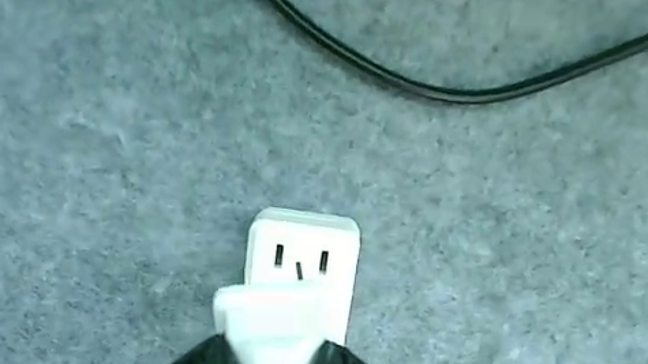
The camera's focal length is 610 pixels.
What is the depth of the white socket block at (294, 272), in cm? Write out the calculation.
Real size: about 3.0 cm
Edges: (244, 265), (354, 281)
Size in pixels = sqrt((354 - 244)^2 + (281 - 265)^2) = 111 px
Distance = focal length * real size / size in pixels = 610 * 3.0 / 111 = 16.5 cm
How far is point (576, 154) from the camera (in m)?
0.18
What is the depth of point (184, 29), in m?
0.17
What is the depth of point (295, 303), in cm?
12.9
